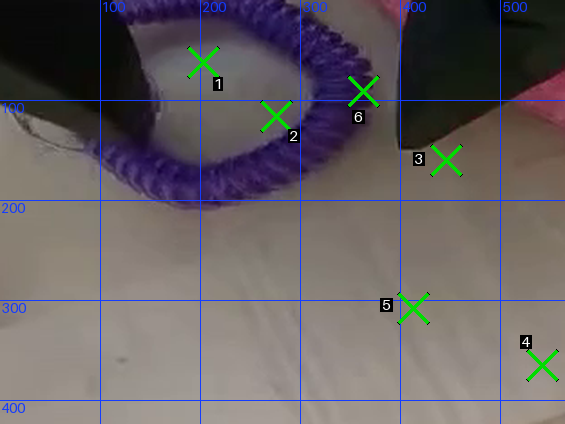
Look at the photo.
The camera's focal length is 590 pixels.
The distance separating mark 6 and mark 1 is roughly 1.1 in.
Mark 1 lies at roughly 3.6 in from the camera.
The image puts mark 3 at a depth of 4.1 in.
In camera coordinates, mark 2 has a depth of 4.3 in.
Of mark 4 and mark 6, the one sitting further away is mark 4.
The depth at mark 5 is 4.1 in.
